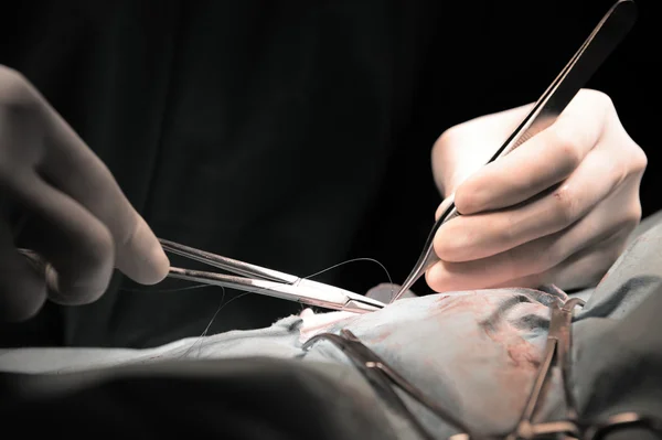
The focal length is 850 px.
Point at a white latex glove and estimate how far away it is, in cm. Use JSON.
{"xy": [536, 200], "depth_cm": 32.9}
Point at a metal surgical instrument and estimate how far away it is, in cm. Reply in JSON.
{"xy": [267, 282], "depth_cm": 31.2}
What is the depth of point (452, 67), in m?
0.451
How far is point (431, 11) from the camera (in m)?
0.427
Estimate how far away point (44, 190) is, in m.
0.229
